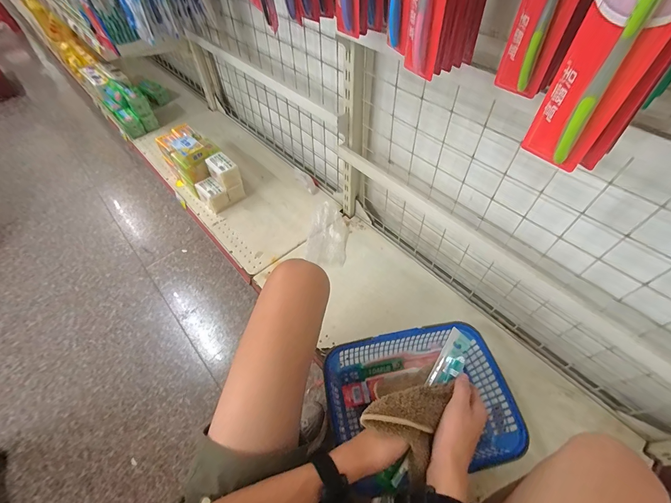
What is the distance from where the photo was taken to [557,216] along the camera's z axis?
1.817 feet

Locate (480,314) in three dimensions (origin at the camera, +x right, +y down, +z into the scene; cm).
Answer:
(37.8, 16.6, 80.6)

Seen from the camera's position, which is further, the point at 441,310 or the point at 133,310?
the point at 133,310

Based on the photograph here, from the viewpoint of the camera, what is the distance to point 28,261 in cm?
120.6

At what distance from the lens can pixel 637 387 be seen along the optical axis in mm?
587

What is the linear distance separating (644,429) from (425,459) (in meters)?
0.591

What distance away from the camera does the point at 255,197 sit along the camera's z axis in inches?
41.01

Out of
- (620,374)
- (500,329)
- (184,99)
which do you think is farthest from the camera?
(184,99)

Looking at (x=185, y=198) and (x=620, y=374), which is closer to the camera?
(x=620, y=374)

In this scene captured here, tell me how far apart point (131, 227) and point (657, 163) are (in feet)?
5.011

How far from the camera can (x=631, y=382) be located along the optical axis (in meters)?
0.591

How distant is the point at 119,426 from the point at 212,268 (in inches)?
20.45

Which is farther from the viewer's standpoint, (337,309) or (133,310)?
(133,310)

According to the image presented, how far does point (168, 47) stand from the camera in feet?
3.913

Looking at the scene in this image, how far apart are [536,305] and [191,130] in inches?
44.62

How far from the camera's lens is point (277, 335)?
431 millimetres

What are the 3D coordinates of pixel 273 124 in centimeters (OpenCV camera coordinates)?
(-22.7, -46.9, 113.7)

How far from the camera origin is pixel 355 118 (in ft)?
2.462

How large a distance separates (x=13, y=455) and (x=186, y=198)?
0.816 m

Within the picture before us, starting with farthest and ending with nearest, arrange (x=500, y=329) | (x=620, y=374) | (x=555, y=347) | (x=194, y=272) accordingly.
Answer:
(x=194, y=272)
(x=500, y=329)
(x=555, y=347)
(x=620, y=374)

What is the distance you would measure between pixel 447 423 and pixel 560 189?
0.434 m

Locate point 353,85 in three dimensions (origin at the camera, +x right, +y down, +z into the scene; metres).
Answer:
(0.039, -0.368, 0.683)

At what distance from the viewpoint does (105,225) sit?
124.9 cm
